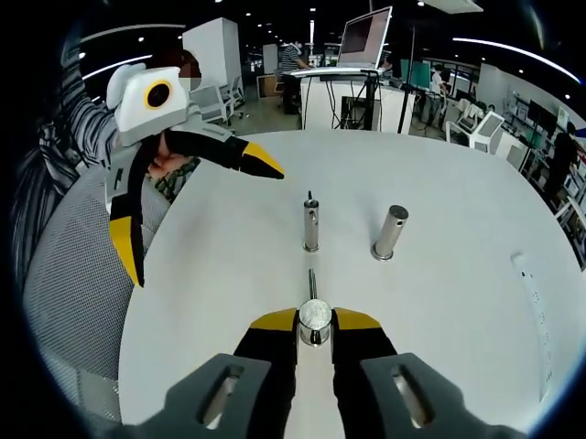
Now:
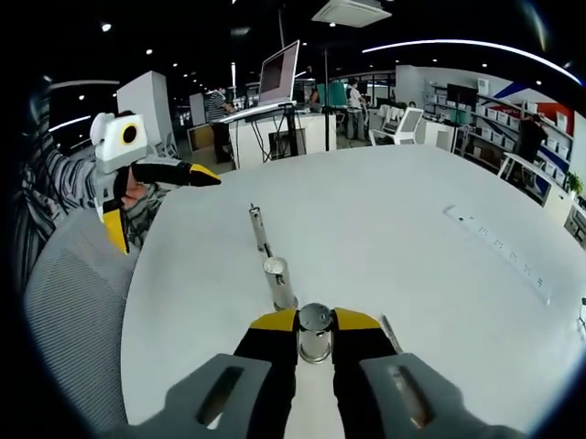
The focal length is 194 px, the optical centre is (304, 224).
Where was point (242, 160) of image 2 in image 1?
[309, 117]
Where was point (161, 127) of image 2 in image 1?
[229, 71]
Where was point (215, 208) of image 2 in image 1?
hidden
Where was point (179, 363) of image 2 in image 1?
[181, 357]
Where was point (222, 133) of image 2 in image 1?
[292, 87]
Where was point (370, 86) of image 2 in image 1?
[452, 75]
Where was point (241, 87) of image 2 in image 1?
[319, 45]
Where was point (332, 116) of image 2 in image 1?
[412, 96]
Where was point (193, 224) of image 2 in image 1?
[236, 188]
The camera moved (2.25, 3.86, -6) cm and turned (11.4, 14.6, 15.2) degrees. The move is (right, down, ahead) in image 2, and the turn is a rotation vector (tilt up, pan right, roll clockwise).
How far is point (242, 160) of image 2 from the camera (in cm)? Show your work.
Match in image 1: (309, 117)
Lens distortion: too large to triangulate
Depth ≈ 199.2 cm
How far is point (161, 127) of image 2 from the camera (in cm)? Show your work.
Match in image 1: (229, 71)
Lens distortion: too large to triangulate
Depth ≈ 283.6 cm
